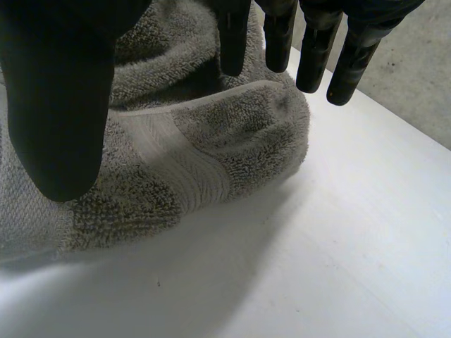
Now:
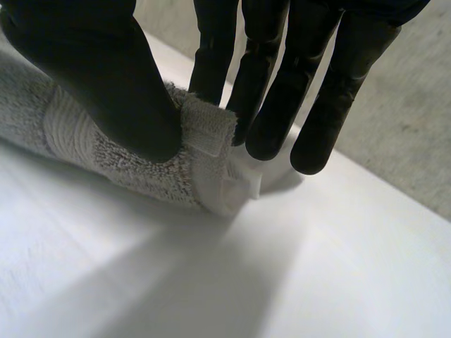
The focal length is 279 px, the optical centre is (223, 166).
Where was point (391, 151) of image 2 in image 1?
out of view
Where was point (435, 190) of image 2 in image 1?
out of view
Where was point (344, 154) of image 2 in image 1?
[425, 132]
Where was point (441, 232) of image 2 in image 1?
out of view
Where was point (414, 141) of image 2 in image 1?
out of view
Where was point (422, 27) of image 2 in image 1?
out of view
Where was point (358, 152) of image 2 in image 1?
[441, 131]
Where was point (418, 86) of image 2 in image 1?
out of view
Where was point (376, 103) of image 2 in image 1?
out of view
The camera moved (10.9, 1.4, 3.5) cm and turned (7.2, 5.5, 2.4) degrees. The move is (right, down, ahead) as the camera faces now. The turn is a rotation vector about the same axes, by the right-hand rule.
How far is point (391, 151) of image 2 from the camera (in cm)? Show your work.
Same point in image 1: out of view, so can't triangulate
Depth ≈ 54.3 cm
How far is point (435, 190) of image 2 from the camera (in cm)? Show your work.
Same point in image 1: out of view, so can't triangulate
Depth ≈ 52.2 cm
